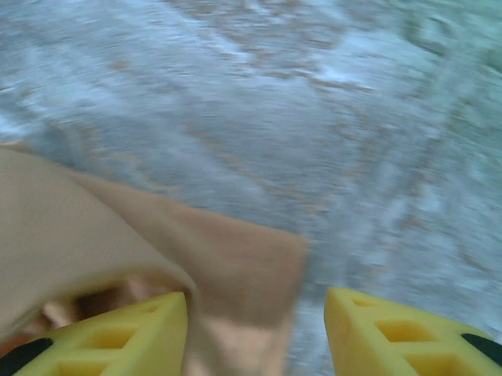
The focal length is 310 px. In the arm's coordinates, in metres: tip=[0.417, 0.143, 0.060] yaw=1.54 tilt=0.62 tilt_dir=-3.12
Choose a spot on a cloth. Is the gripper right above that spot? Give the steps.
Cloth: pixel (79, 231)
Spot straight below the gripper: (258, 285)
Offset right in the picture ~ -0.070 m
Offset up in the picture ~ 0.024 m
Picture right, in the arm's axes = (cos(yaw), sin(yaw)) = (cos(1.54), sin(1.54)) = (0.031, 1.000)
Picture up, in the arm's axes = (-sin(yaw), cos(yaw)) = (-1.000, 0.031)
Move = offset right * picture right + offset up * picture up = -0.070 * (0.031, 1.000) + 0.024 * (-1.000, 0.031) = (-0.026, -0.069) m
New position = tip + move = (0.417, 0.143) + (-0.026, -0.069) = (0.391, 0.074) m
Length of the move = sqrt((-0.026)**2 + (-0.069)**2) = 0.074 m
Lined up (within 0.02 m)? 0.074 >= 0.02, so no
